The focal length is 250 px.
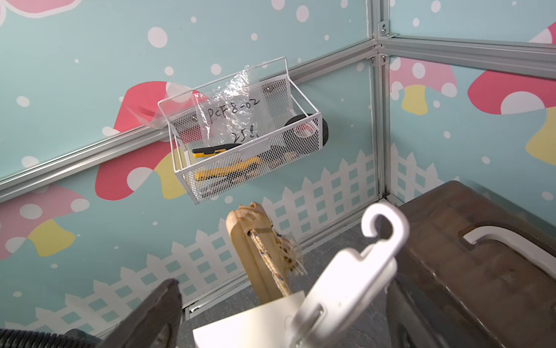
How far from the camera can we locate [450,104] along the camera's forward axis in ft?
1.586

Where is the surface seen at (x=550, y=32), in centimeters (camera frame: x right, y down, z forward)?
(35.8, -17.2, 31.3)

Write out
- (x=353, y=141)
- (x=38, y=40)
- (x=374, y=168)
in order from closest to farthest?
(x=38, y=40) → (x=353, y=141) → (x=374, y=168)

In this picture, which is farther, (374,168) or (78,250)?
(374,168)

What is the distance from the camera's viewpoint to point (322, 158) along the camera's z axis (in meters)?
0.673

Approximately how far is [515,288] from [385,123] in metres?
0.432

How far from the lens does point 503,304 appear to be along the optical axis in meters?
0.302

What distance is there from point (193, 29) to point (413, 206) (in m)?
0.482

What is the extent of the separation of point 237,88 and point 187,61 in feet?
0.363

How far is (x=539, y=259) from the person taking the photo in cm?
32.4

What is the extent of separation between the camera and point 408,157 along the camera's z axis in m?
0.651

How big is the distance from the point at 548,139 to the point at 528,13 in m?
0.172

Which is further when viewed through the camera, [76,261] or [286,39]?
[76,261]

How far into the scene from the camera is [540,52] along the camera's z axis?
12.33 inches

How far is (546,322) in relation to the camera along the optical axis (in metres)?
0.281

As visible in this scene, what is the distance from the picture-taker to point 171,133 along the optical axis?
0.456m

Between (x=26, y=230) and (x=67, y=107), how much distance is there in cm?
24.4

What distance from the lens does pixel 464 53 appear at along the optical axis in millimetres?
401

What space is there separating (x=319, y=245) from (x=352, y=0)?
1.813ft

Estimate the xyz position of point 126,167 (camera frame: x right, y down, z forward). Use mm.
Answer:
(-298, -14, 497)

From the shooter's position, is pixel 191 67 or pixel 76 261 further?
pixel 76 261

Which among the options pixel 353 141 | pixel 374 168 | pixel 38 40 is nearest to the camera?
pixel 38 40

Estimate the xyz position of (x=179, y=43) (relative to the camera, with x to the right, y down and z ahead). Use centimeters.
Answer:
(-17.5, -21.8, 43.6)
